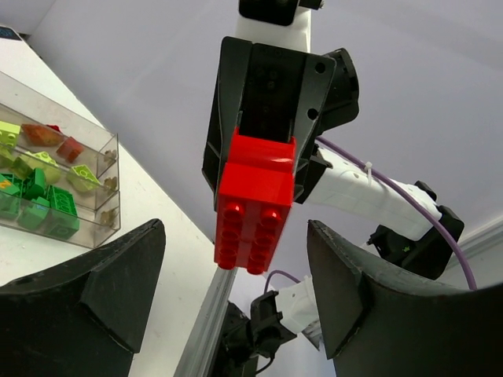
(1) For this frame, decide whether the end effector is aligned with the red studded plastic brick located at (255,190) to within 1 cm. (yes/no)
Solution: no
